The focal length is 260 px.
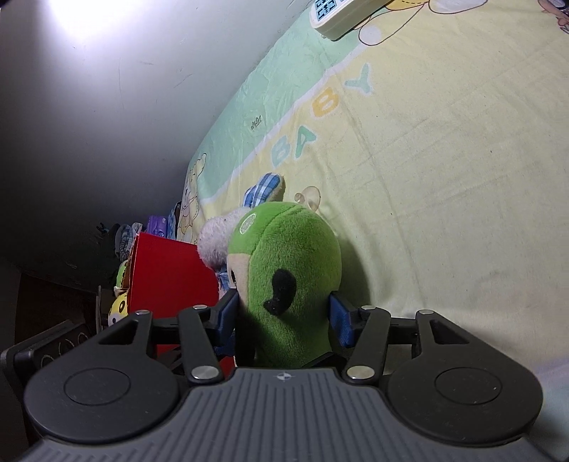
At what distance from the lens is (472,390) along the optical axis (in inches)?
1.65

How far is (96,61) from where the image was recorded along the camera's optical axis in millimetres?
383

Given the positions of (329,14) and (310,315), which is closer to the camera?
(310,315)

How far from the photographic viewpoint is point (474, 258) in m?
0.115

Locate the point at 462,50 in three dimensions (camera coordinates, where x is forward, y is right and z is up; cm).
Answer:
(13.0, 13.2, 13.5)

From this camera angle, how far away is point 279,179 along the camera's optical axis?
280 mm

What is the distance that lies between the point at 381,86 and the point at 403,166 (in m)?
0.085

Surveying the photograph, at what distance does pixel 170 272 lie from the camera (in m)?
0.276

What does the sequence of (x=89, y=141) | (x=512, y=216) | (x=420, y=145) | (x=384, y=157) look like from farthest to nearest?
(x=89, y=141), (x=384, y=157), (x=420, y=145), (x=512, y=216)

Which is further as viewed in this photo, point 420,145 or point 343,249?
point 343,249

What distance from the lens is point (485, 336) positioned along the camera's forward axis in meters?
0.099

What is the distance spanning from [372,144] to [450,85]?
8.1 cm

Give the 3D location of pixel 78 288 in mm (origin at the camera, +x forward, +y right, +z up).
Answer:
(2043, -2109, -584)

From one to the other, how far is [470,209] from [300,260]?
100 mm

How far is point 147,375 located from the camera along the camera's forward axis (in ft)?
0.167

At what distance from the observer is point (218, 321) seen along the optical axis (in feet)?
0.305

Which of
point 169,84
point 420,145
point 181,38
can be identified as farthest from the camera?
point 169,84

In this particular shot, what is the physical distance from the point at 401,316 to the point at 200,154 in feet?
2.039

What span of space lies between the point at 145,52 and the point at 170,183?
47.5 cm

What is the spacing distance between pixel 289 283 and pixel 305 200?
138 millimetres

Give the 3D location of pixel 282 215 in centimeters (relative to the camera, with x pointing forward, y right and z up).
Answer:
(13.1, -0.1, 0.8)

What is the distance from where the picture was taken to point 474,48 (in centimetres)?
12.1

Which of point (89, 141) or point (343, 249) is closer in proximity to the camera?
point (343, 249)
